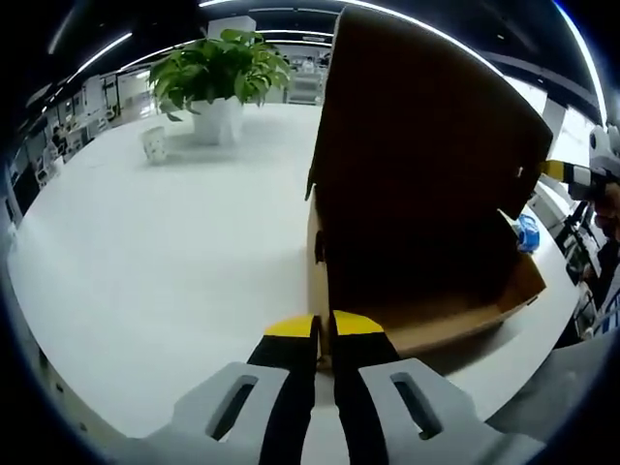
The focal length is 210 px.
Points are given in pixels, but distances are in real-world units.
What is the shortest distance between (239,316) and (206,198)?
21.2 cm

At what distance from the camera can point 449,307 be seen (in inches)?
7.60

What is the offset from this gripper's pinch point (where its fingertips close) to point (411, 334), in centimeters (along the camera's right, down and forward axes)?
(9.5, 5.9, 4.4)

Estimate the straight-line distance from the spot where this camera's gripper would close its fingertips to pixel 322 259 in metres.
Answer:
0.03

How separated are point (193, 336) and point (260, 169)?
0.32 metres

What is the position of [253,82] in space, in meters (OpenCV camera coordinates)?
(-0.144, -0.314, 0.357)

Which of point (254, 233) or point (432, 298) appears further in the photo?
point (254, 233)

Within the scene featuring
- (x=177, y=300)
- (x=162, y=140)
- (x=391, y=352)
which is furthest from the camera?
(x=162, y=140)

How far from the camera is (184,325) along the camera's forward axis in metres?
0.16

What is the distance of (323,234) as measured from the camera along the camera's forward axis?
0.15 m

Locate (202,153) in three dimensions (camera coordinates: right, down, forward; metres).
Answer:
(-0.282, -0.175, 0.422)

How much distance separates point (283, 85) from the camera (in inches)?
18.23

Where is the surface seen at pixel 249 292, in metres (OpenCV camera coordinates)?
(-0.074, 0.072, 0.203)

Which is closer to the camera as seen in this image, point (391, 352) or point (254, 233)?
point (391, 352)

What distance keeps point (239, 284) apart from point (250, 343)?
0.07 metres

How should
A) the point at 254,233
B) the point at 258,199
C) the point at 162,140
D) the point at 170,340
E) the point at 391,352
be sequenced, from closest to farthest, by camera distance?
the point at 391,352, the point at 170,340, the point at 254,233, the point at 258,199, the point at 162,140

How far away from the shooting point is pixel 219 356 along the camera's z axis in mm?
146

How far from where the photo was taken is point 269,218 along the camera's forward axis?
0.29 m

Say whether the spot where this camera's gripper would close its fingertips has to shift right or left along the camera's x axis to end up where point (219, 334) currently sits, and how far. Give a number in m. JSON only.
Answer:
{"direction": "left", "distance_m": 0.094}

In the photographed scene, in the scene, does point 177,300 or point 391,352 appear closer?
point 391,352

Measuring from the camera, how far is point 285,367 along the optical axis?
0.06 m

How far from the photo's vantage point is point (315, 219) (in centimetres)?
16.7

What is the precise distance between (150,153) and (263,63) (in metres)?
0.36

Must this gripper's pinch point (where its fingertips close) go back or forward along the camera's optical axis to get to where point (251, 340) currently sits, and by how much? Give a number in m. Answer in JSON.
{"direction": "forward", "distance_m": 0.041}

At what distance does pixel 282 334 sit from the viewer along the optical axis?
8.6cm

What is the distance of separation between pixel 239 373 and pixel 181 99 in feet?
1.76

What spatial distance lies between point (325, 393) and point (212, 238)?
0.23 m
